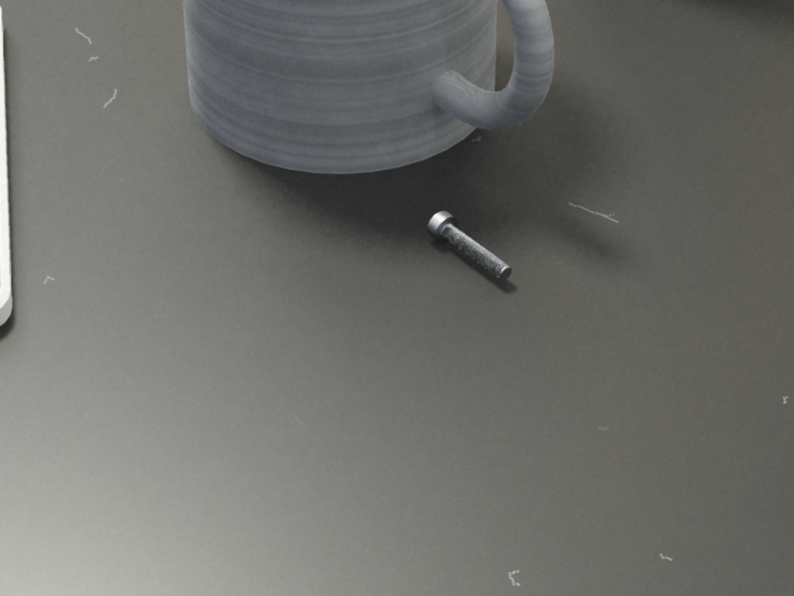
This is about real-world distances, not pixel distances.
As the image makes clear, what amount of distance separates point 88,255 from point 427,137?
0.10 meters

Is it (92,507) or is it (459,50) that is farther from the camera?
(459,50)

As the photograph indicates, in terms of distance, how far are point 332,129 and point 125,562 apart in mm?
150

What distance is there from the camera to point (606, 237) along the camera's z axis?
1.991 ft

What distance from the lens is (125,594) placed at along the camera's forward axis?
50.9 centimetres

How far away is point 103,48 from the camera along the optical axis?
2.219 ft

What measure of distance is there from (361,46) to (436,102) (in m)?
0.03

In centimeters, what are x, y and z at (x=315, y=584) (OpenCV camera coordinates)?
(-1.8, 6.1, 51.1)

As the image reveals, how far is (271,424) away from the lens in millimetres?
551

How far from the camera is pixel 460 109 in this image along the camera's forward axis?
615 millimetres

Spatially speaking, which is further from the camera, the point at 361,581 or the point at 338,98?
the point at 338,98

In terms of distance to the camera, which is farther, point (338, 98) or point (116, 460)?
point (338, 98)

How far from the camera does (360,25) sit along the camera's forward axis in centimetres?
60.1

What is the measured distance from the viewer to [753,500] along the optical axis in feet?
1.74

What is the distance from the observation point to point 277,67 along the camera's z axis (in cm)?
61.1

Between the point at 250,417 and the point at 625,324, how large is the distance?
95 mm

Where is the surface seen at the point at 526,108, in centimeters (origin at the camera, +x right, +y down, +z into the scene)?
(3.2, -4.7, 59.7)

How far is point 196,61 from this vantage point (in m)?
0.64

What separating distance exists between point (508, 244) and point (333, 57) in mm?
65

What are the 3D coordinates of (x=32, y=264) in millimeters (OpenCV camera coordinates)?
(-91, -8, 599)

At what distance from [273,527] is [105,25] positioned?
0.21 meters
